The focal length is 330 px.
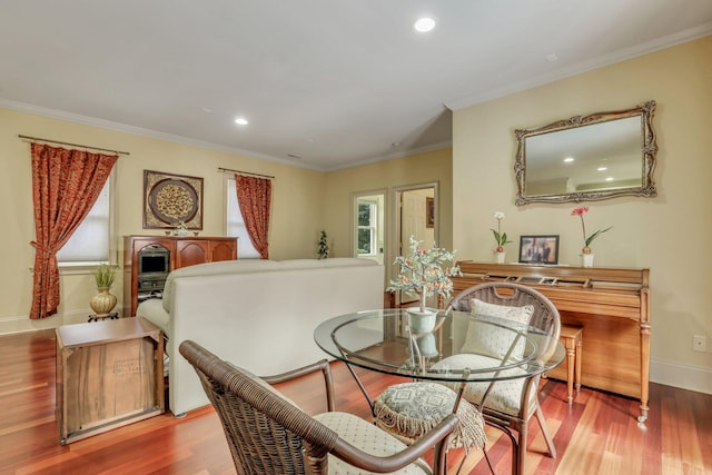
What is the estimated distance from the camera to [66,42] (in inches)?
106

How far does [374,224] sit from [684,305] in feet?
17.3

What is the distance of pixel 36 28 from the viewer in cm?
252

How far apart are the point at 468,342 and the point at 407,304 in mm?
4615

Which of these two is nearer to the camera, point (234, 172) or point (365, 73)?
point (365, 73)

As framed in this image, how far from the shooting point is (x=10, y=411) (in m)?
2.15

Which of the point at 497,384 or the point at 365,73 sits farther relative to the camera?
the point at 365,73

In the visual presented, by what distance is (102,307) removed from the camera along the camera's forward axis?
4082mm

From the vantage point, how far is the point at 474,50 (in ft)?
9.04

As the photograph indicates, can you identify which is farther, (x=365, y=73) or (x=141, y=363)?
(x=365, y=73)

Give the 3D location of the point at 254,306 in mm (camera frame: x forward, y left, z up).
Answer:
(2467, 759, -514)

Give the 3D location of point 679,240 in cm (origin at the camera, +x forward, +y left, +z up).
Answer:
(258, -252, -3)

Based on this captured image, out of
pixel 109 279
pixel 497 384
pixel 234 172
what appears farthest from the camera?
pixel 234 172

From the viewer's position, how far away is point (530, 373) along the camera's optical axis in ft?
4.18

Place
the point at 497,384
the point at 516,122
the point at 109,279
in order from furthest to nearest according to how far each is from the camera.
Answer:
1. the point at 109,279
2. the point at 516,122
3. the point at 497,384

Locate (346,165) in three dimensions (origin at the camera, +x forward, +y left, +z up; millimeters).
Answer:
(6883, 197, 1503)

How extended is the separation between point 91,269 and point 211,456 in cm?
391

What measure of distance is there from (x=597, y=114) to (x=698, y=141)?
0.71 meters

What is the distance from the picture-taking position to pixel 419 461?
109 cm

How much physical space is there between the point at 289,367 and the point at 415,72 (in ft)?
9.47

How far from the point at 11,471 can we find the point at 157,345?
2.61 feet

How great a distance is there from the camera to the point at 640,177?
272 cm

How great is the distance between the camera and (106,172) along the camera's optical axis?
4461 millimetres
